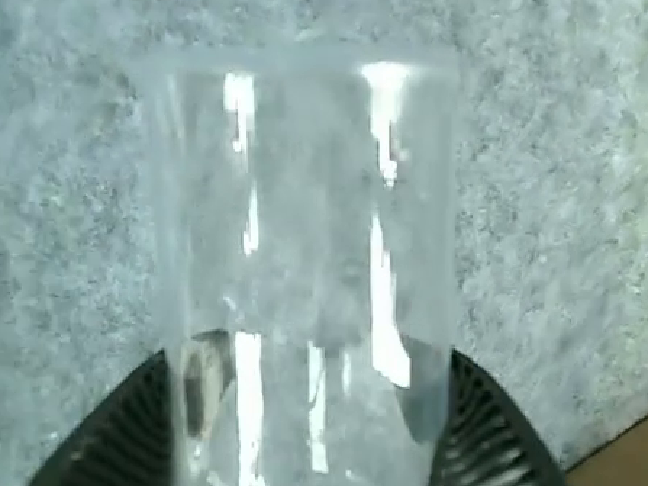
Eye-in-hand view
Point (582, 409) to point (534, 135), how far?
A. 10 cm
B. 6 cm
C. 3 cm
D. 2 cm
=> A
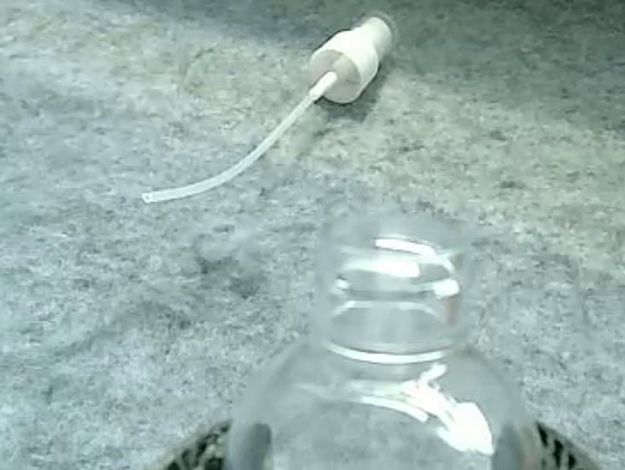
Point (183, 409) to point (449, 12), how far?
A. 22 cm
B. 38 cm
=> A
